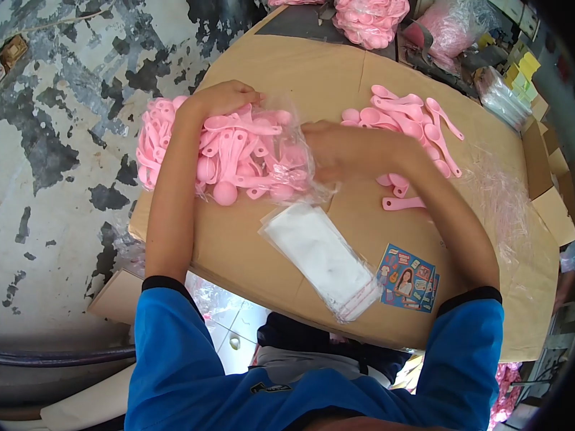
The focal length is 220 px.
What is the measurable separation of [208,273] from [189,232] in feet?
0.230

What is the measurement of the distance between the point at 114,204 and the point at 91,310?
57.8cm

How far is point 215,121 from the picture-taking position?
28.5cm

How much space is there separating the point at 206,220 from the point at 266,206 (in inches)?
3.78

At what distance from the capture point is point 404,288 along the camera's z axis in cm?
27.4

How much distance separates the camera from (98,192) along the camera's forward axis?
63.0 centimetres

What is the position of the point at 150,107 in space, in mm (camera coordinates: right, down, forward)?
(-273, -223, 346)

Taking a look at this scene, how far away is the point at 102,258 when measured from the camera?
0.730m

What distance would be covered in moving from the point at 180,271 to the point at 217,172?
0.154m

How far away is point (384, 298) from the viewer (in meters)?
0.274

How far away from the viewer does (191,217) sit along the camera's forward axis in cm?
29.1

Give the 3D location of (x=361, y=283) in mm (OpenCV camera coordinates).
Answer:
(103, 92, 281)

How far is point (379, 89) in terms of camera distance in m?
0.362

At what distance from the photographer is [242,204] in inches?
13.03

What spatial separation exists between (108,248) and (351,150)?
3.479 feet

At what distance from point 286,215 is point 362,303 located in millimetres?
166

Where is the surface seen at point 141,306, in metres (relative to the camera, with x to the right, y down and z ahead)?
(-0.177, 0.116, 0.213)

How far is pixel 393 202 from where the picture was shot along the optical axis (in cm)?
31.2
